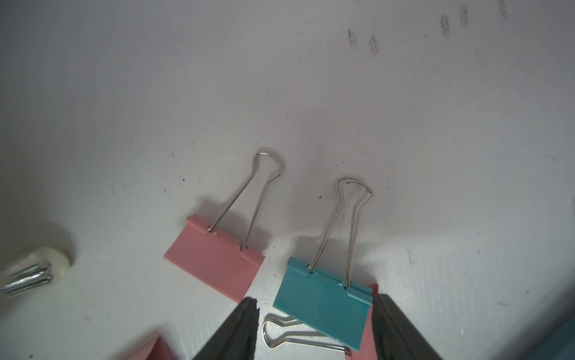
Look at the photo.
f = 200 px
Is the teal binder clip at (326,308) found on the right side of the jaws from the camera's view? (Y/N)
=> Y
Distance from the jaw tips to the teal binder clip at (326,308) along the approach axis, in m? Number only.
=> 0.009
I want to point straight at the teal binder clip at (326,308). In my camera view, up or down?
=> down
